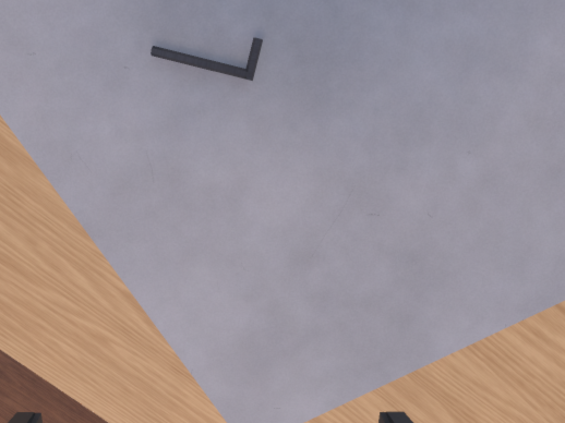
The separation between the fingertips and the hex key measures 5.6 in.
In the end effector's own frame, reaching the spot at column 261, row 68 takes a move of 0.9 in to the right, 3.9 in up and 4.2 in forward.
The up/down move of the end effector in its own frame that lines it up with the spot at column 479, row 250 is 0.5 in up.
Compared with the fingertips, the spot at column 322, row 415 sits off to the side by 2.5 in to the right.
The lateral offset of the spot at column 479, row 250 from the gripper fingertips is 5.3 in to the right.
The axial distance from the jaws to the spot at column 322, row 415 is 4.0 in.
